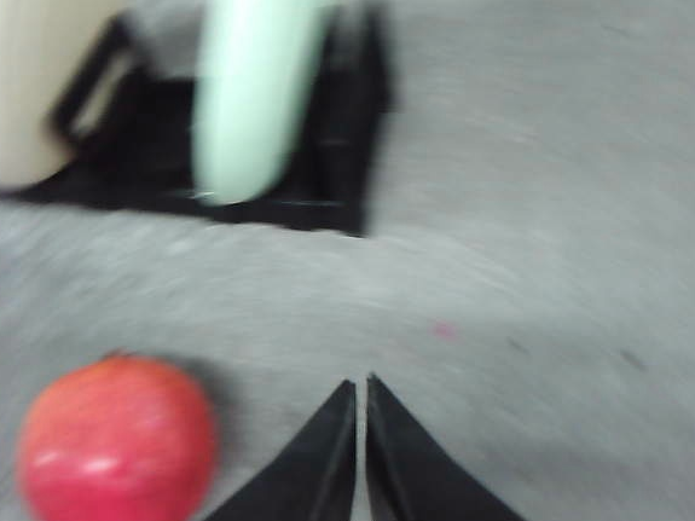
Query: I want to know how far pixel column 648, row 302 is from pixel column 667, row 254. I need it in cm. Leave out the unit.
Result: 3.3
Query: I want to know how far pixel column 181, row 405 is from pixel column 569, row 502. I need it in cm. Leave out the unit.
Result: 17.1
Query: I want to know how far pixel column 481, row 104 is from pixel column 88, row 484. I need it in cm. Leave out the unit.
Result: 31.5
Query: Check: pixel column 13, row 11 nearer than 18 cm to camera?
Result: no
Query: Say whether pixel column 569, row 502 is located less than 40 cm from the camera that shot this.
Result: yes
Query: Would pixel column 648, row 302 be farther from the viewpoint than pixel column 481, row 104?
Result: no
